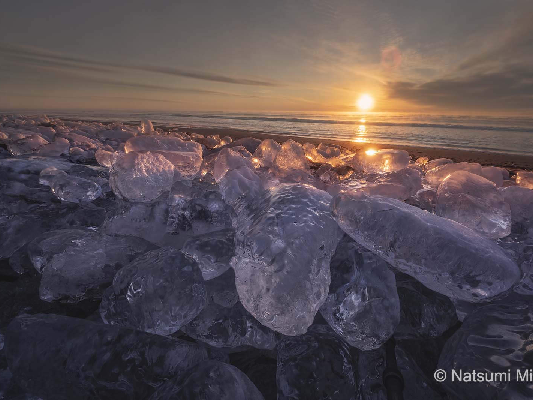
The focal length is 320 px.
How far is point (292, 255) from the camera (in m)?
0.692
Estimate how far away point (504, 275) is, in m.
0.666
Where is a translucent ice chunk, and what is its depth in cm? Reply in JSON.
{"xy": [427, 246], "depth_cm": 71.2}
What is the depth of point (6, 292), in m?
0.898
